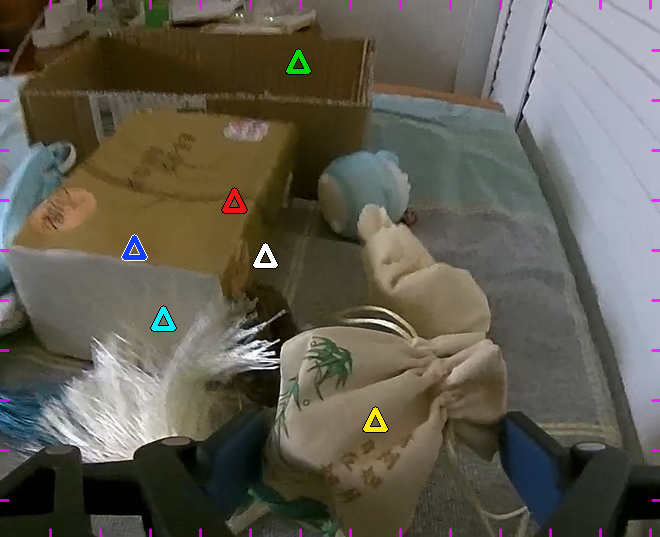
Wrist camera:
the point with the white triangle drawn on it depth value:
25.8 cm
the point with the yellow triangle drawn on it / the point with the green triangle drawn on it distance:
34.3 cm
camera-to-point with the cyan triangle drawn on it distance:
19.4 cm
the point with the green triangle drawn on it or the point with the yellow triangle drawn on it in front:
the point with the yellow triangle drawn on it
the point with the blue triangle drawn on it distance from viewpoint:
18.7 cm
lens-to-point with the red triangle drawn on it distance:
21.3 cm
